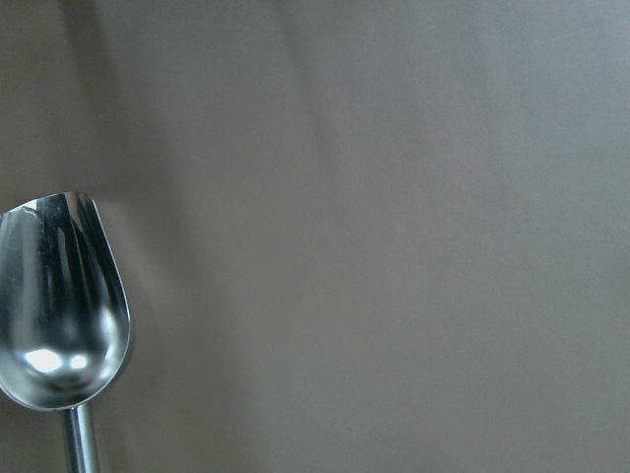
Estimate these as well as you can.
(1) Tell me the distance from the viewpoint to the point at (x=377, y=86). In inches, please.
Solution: 13.1 in
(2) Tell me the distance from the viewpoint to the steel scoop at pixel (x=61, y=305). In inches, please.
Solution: 12.1 in
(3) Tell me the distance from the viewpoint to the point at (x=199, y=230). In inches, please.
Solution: 13.1 in
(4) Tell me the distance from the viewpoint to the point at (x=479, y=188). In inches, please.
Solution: 13.2 in
